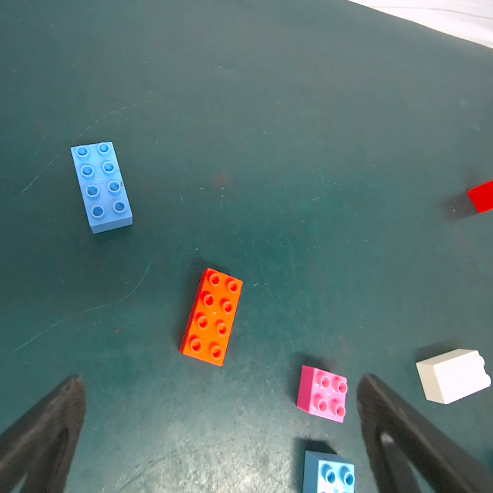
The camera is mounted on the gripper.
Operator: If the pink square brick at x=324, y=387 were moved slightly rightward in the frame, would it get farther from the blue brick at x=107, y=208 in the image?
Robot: Yes.
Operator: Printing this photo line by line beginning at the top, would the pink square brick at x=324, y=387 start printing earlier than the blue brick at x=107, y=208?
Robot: No.
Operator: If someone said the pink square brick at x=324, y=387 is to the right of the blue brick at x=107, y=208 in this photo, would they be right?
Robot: Yes.
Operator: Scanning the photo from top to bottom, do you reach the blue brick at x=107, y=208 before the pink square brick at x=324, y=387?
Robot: Yes.
